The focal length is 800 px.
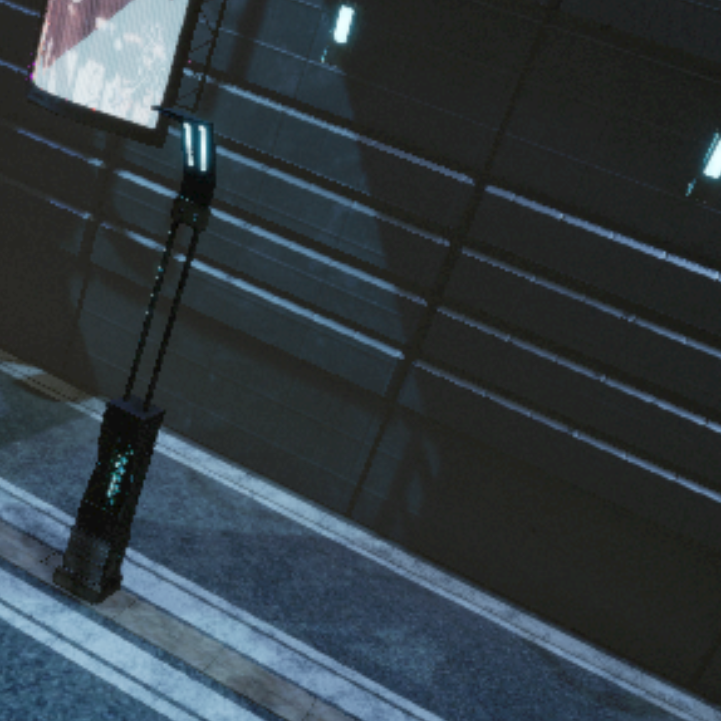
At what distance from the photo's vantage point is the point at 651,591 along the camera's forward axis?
1226cm

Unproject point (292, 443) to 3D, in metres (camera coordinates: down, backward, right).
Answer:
(1.45, -13.72, -1.18)

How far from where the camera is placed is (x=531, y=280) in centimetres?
1188

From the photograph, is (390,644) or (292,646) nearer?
(292,646)

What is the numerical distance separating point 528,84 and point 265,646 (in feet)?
27.8

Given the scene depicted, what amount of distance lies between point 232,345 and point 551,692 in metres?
7.42

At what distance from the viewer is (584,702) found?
36.2 ft

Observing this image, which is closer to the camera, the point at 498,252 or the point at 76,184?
the point at 498,252

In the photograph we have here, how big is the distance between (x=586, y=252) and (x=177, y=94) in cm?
669

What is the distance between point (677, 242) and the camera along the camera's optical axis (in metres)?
11.4

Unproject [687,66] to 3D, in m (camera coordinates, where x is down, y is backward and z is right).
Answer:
(-3.87, -11.04, 4.33)

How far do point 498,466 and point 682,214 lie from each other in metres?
4.52

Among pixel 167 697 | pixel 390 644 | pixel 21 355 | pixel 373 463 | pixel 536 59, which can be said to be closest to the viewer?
pixel 167 697

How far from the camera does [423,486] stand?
43.1 feet

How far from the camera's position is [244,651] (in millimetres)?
9526

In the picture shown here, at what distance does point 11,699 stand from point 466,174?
362 inches

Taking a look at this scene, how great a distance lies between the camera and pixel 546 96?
38.2 ft

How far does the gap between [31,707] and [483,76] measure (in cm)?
991

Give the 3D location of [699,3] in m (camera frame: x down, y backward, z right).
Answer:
(-4.54, -10.70, 4.34)

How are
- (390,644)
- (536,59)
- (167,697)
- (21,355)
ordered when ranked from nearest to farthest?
(167,697) → (390,644) → (536,59) → (21,355)

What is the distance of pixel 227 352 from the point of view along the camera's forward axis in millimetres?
13829

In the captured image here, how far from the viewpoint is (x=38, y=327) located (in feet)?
49.0

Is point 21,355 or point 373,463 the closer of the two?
point 373,463
